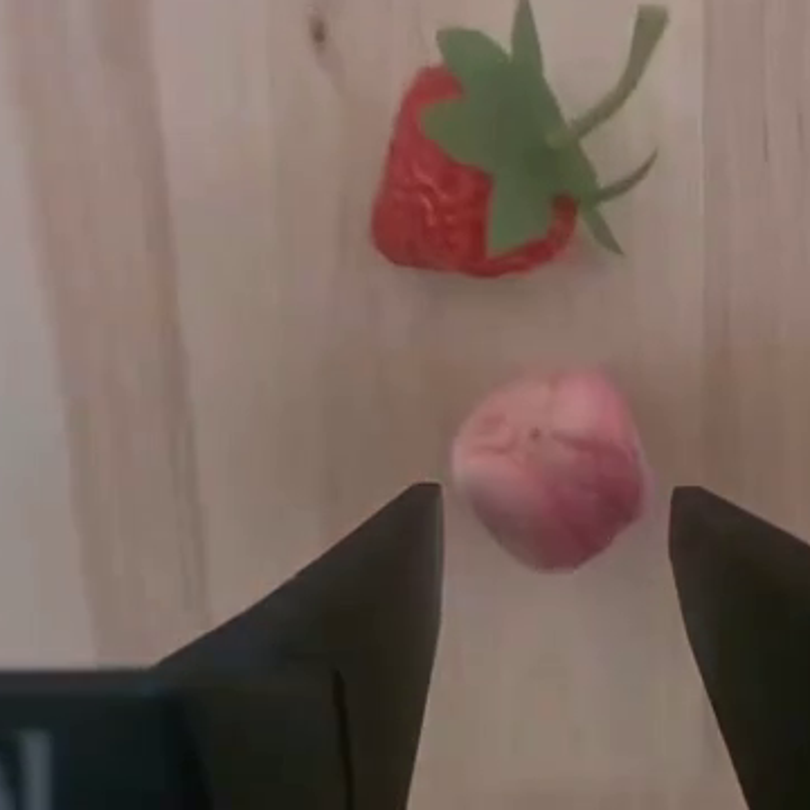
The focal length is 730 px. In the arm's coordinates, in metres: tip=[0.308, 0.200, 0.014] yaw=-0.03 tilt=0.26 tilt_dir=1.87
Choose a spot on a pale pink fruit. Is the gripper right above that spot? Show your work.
Pale pink fruit: at (550, 469)
Where the gripper would land: (571, 527)
Error right in the picture ≈ -0.003 m
Error up in the picture ≈ 0.009 m
Picture right, in the arm's axes = (cos(yaw), sin(yaw)) = (cos(-0.03), sin(-0.03)) = (1.000, -0.030)
Picture up, in the arm's axes = (-sin(yaw), cos(yaw)) = (0.030, 1.000)
Move = error right * picture right + error up * picture up = -0.003 * (1.000, -0.030) + 0.009 * (0.030, 1.000) = (-0.003, 0.009) m
New position = tip + move = (0.308, 0.200) + (-0.003, 0.009) = (0.305, 0.209) m
Length of the move = sqrt((-0.003)^2 + 0.009^2) = 0.009 m
Lined up (within 0.02 m)? 0.009 < 0.02, so yes
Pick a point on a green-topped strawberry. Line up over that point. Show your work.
Green-topped strawberry: at (489, 190)
Where the gripper would land: (571, 527)
Error right in the picture ≈ -0.011 m
Error up in the picture ≈ 0.048 m
Picture right, in the arm's axes = (cos(yaw), sin(yaw)) = (cos(-0.03), sin(-0.03)) = (1.000, -0.030)
Picture up, in the arm's axes = (-sin(yaw), cos(yaw)) = (0.030, 1.000)
Move = error right * picture right + error up * picture up = -0.011 * (1.000, -0.030) + 0.048 * (0.030, 1.000) = (-0.010, 0.048) m
New position = tip + move = (0.308, 0.200) + (-0.010, 0.048) = (0.298, 0.248) m
Length of the move = sqrt((-0.010)^2 + 0.048^2) = 0.049 m
Lined up to begin with (within 0.02 m)? 0.049 >= 0.02, so no
